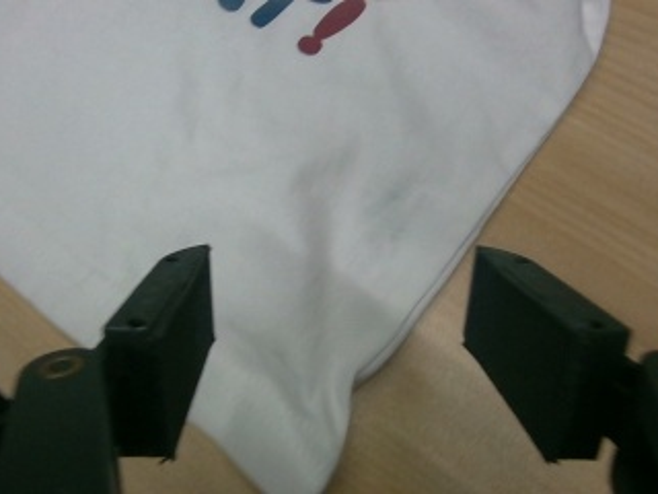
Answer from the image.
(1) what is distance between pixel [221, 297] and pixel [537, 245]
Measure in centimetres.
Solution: That's roughly 10.4 cm.
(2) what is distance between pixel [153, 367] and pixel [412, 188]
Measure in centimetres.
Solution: That's roughly 11.1 cm.
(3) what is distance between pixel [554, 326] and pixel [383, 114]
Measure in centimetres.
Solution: That's roughly 10.9 cm.
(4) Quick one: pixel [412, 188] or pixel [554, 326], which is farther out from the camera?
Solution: Pixel [412, 188], by depth.
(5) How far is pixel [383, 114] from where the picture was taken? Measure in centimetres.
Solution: 16.2 cm.
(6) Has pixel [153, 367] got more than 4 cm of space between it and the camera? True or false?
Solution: true
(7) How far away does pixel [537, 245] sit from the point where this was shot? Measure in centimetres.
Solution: 15.0 cm or so.
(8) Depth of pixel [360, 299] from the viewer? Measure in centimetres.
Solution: Estimated at 14.3 cm.
